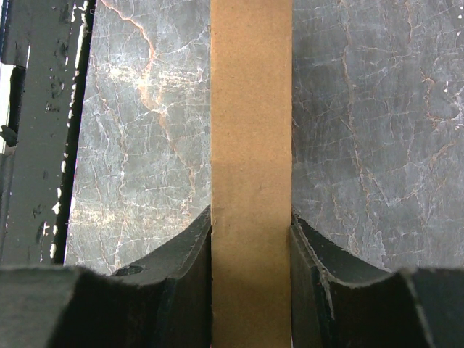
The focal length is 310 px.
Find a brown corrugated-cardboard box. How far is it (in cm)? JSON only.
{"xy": [250, 22], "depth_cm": 10.8}
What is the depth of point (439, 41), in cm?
25.1
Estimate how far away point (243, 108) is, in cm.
10.8
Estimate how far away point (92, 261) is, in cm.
24.6
